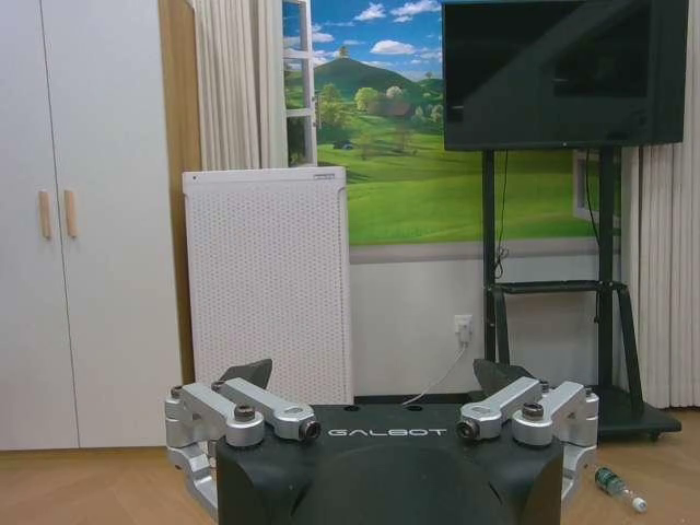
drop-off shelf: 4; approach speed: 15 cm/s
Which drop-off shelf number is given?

The drop-off shelf given is number 4.

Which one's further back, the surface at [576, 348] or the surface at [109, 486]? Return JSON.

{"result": "surface at [576, 348]"}

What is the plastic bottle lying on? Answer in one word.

Floor

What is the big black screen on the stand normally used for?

It is normally used for showing videos, pictures or presentations.

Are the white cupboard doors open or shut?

The white cupboard doors are shut.

